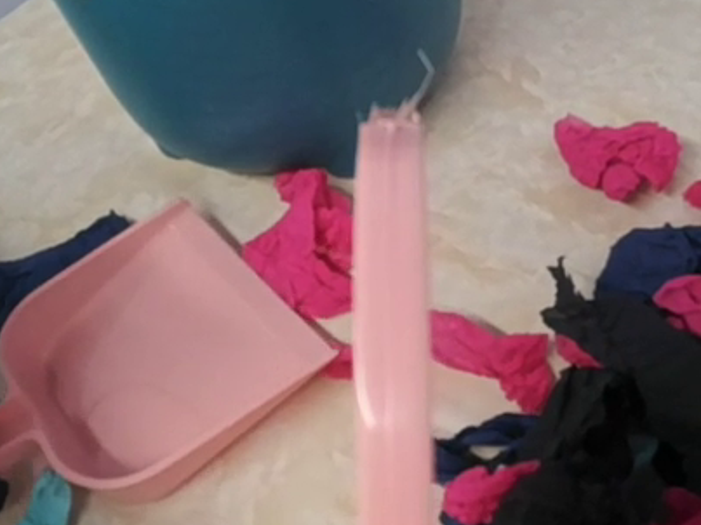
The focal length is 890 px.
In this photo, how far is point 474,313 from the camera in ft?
1.29

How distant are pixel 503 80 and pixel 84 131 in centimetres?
27.2

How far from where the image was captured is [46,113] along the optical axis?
1.957 feet

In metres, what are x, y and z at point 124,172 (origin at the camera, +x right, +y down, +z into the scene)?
(-0.136, -0.054, 0.527)

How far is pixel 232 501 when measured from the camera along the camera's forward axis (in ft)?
1.19

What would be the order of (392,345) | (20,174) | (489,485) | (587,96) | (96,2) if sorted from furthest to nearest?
1. (20,174)
2. (587,96)
3. (96,2)
4. (489,485)
5. (392,345)

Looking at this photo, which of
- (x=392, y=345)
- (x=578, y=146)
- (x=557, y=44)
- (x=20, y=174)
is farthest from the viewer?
(x=20, y=174)

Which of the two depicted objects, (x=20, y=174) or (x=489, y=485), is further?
(x=20, y=174)

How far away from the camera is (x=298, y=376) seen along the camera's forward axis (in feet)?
1.24

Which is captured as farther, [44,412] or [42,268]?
[42,268]

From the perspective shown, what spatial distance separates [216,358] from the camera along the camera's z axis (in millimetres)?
414

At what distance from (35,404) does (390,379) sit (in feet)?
1.07

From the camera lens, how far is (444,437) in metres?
0.36

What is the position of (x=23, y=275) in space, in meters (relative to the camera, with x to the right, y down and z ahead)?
(-0.180, 0.007, 0.473)

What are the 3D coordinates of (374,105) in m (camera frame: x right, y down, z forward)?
(0.012, -0.078, 0.439)

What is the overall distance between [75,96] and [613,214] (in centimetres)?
38.0

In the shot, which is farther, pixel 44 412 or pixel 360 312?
pixel 44 412

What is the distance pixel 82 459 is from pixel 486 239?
0.700 ft

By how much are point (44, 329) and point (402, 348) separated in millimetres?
361

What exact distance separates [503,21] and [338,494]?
0.32 m

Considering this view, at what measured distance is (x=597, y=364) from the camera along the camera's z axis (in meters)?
0.32

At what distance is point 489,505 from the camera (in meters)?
0.29

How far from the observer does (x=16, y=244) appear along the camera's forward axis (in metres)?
0.51
